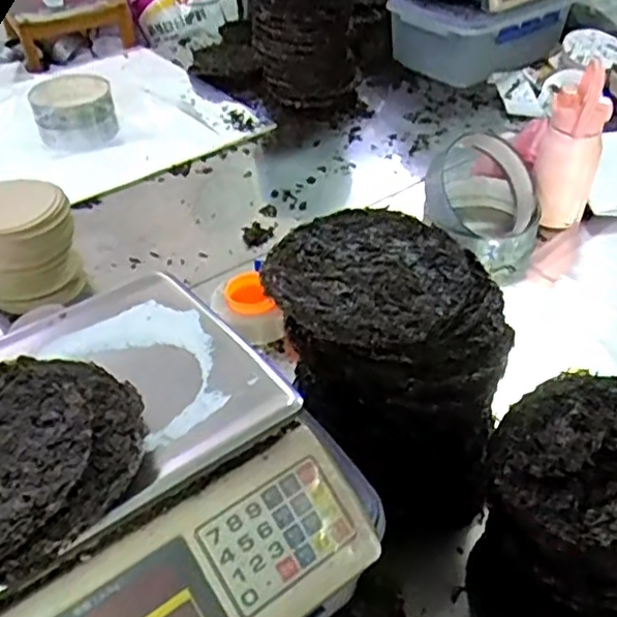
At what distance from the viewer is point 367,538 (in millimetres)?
524

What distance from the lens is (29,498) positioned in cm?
41.3

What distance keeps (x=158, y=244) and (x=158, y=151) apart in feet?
0.988

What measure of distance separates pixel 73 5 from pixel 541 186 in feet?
7.091

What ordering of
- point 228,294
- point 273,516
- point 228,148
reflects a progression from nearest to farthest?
point 273,516 < point 228,294 < point 228,148

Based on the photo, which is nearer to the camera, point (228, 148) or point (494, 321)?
point (494, 321)

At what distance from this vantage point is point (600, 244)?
1.151 meters

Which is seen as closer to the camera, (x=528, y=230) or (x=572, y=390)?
(x=572, y=390)

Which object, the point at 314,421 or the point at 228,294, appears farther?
the point at 228,294

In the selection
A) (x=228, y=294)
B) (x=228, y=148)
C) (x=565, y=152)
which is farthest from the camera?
(x=228, y=148)

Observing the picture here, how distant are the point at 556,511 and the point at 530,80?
46.68 inches

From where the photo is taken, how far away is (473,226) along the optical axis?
119.5 centimetres

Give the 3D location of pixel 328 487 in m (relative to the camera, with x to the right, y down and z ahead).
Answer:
(0.016, 0.141, 0.524)

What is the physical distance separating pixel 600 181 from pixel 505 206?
0.166m

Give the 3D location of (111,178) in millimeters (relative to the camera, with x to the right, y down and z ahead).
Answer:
(-394, -259, 1357)

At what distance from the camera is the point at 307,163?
1.322 m

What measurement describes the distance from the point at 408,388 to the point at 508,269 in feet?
1.865

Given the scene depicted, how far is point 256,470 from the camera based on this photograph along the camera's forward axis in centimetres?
50.9

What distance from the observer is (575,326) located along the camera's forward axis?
1028mm

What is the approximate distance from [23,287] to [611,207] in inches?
38.54

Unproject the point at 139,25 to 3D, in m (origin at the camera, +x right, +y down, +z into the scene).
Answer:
(-0.663, -1.108, 2.681)

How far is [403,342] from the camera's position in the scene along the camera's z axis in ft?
1.891

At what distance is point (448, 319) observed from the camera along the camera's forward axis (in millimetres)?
598
